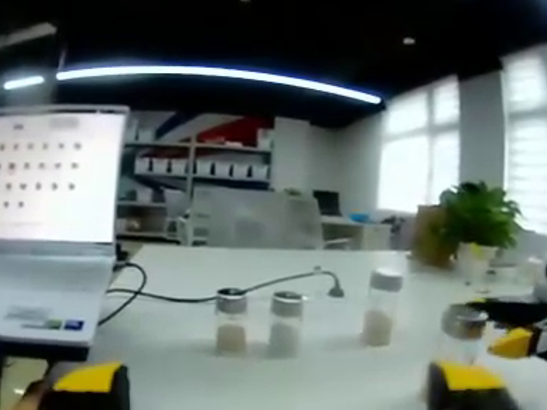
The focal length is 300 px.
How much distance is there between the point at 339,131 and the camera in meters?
5.665

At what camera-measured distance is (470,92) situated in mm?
2565

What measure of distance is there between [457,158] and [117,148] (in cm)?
337.9

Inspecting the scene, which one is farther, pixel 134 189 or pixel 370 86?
pixel 134 189

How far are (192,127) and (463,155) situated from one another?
4.348m

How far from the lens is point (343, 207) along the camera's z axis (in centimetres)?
537.5

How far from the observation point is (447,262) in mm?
1058

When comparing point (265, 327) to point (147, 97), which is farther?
point (147, 97)

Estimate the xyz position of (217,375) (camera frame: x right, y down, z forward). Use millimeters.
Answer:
(-73, 216, 327)

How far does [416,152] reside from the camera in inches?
140.32

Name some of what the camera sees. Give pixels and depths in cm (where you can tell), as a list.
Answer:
- potted plant [472,221]: 90.5 cm
- open laptop [20,235]

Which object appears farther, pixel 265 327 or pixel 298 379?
pixel 265 327

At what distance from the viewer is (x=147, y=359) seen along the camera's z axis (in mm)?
336

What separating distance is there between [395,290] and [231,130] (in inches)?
202.71

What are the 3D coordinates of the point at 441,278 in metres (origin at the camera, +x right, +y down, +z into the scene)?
(0.605, 0.249, 0.910)

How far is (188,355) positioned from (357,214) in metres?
3.718

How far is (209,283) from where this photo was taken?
716 millimetres

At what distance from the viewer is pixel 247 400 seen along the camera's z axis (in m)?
0.280
